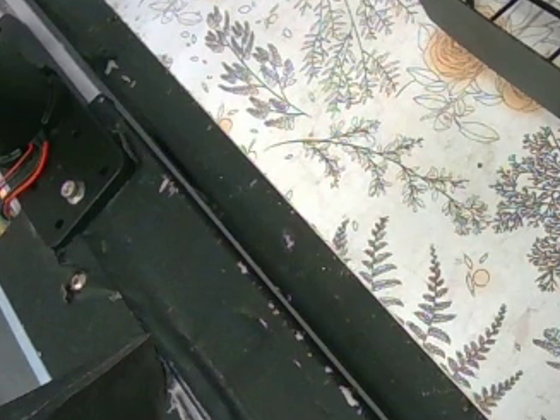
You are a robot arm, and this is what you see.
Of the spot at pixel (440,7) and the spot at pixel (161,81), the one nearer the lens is the spot at pixel (440,7).
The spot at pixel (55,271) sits 0.44 meters from the camera.
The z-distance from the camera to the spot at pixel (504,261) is 0.30 meters.
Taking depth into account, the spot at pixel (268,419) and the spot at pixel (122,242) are 0.14 meters apart.
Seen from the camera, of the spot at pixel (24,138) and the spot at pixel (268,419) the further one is the spot at pixel (24,138).
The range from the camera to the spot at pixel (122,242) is 0.42 meters.
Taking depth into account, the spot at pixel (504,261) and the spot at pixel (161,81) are 0.25 meters apart.
